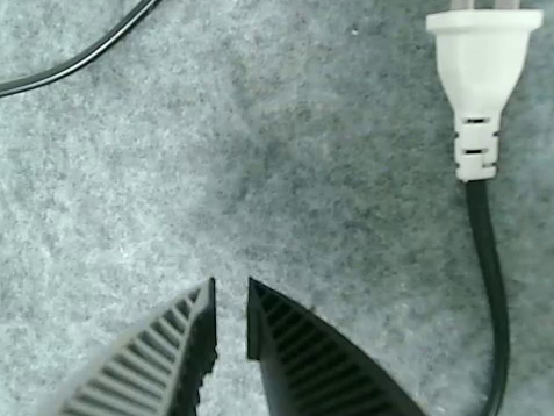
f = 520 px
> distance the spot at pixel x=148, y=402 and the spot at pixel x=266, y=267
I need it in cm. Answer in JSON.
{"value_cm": 7.0}
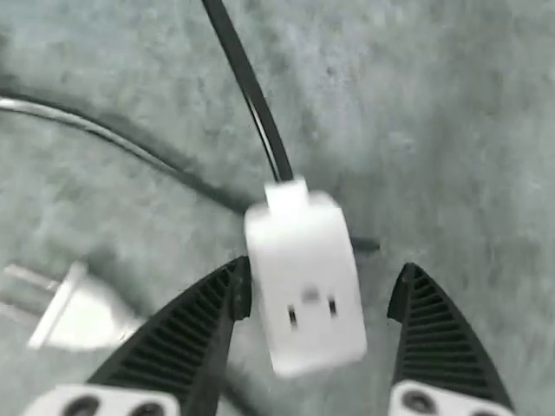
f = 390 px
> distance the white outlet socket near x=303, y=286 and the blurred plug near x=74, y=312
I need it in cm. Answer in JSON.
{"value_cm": 6.9}
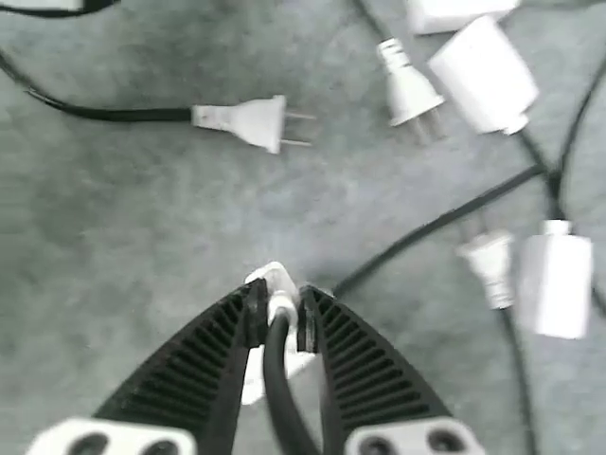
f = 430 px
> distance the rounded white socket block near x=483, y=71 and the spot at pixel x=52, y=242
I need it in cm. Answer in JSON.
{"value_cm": 20.9}
